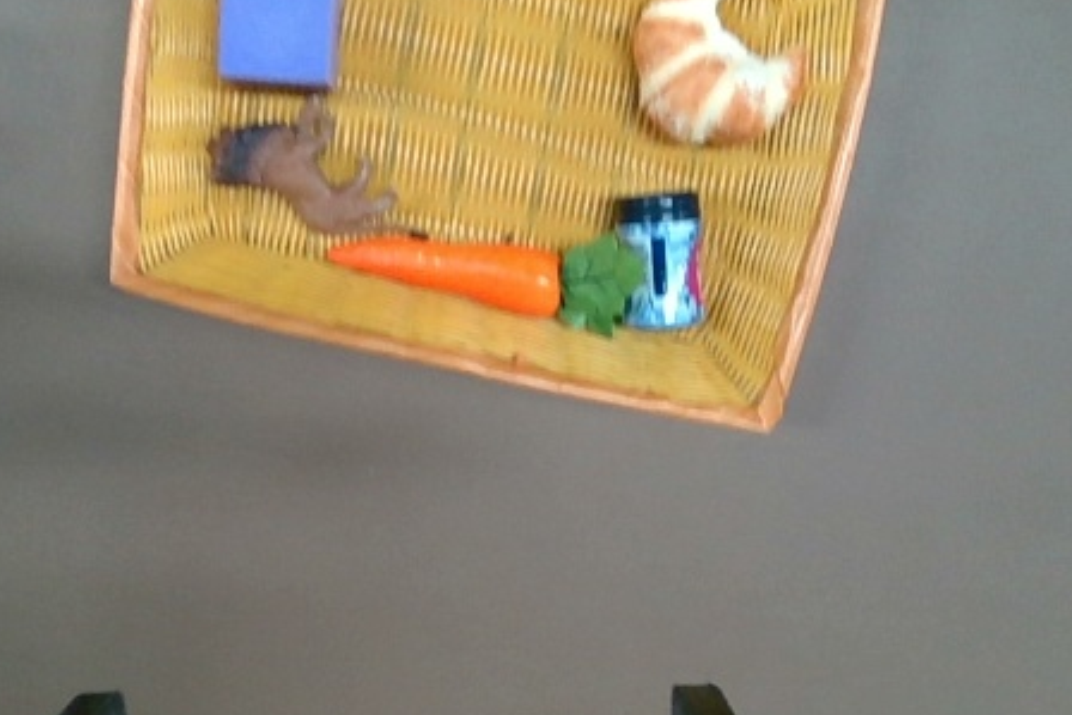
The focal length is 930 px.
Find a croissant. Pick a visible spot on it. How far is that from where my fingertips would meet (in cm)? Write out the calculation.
Where the fingertips would meet: pixel (403, 702), depth: about 16.4 cm
Croissant: pixel (707, 87), depth: about 50.8 cm
Forward = object depth - fingertip depth = 50.8 - 16.4 = 34.4 cm
Right of the fingertips: about 14.4 cm
Down from the fingertips: about -21.3 cm
Straight-line distance = sqrt(forward^2 + right^2 + down^2) = sqrt(34.4^2 + 14.4^2 + (-21.3)^2) = 42.9 cm
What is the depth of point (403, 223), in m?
0.57
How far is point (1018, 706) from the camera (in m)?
0.62
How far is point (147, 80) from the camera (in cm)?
50.0
